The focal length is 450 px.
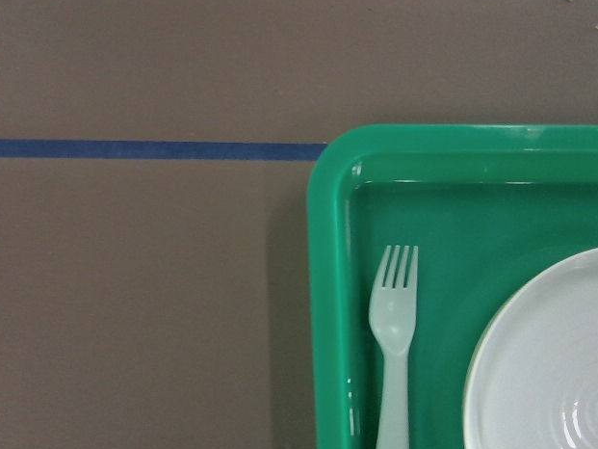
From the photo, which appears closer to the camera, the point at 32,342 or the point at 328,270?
the point at 328,270

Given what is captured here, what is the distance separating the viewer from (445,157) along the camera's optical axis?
0.724 feet

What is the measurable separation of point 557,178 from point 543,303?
0.069 m

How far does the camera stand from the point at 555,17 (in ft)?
0.849

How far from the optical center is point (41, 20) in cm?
24.2

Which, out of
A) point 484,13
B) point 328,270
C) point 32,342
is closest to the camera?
point 328,270

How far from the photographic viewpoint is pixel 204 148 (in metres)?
0.243

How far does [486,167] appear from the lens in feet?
0.763

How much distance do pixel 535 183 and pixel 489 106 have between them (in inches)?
1.98

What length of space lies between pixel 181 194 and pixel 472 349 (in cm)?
17.8

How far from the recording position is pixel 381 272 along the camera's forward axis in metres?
0.241

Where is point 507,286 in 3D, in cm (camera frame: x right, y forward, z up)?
(11.5, 24.6, -3.4)

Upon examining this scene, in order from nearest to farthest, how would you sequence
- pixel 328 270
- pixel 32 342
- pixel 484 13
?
1. pixel 328 270
2. pixel 32 342
3. pixel 484 13

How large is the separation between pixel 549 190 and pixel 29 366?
296 mm

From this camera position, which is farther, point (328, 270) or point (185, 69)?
point (185, 69)

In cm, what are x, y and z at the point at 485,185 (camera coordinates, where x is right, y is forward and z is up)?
(10.3, 24.8, 2.2)

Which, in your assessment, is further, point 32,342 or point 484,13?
point 484,13

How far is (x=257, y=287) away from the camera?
241mm

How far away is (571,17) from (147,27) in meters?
0.242

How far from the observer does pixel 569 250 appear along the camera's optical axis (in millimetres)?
249

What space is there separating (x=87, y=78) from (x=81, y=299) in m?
0.119

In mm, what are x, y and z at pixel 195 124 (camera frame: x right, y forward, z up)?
(-57, 244, 54)

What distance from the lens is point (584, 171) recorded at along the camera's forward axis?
0.240 m
